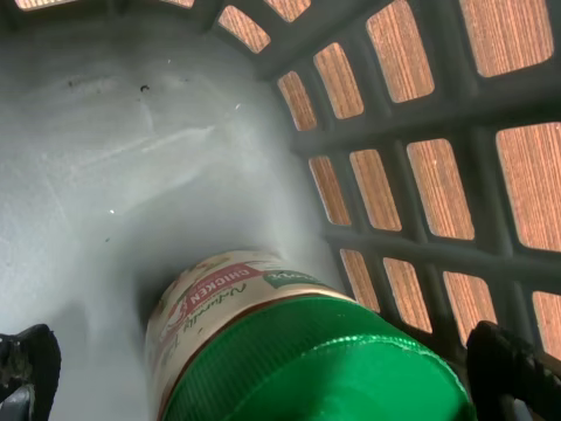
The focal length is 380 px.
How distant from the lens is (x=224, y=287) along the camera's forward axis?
0.370 ft

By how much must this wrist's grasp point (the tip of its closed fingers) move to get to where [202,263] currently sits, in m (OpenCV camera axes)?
(-0.026, -0.014, 0.048)

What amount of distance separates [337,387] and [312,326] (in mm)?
13

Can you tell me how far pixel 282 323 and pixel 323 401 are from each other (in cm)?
1.8

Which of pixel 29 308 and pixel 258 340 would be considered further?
pixel 29 308

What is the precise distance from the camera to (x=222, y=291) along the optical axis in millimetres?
110

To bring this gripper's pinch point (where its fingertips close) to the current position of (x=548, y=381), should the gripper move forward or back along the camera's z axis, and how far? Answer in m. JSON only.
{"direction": "back", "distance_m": 0.030}

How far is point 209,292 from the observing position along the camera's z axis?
0.113 metres

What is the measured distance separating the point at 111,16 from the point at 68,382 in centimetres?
10.9

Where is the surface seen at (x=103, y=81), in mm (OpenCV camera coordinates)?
(-62, -45, 130)

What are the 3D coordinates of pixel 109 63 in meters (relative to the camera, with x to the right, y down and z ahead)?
(-0.059, -0.051, 0.129)

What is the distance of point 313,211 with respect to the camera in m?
0.166

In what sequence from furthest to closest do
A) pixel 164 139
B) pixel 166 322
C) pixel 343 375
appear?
pixel 164 139, pixel 166 322, pixel 343 375

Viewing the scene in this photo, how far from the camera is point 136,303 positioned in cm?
14.2

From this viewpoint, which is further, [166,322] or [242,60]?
[242,60]

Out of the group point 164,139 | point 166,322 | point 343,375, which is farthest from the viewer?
point 164,139

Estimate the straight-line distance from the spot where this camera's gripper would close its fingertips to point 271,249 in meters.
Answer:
0.069

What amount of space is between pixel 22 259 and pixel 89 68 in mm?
69

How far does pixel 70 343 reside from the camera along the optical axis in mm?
90

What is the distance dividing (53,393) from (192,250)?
0.071 metres

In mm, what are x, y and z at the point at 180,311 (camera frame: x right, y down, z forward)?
(-31, 31, 115)

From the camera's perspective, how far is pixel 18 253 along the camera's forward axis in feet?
0.413

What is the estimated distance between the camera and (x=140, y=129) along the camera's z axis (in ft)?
0.451

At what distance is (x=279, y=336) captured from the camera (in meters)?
0.083

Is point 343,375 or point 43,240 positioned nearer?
point 343,375

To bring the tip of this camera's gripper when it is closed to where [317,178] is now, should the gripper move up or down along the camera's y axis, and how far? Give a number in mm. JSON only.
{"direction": "up", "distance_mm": 47}
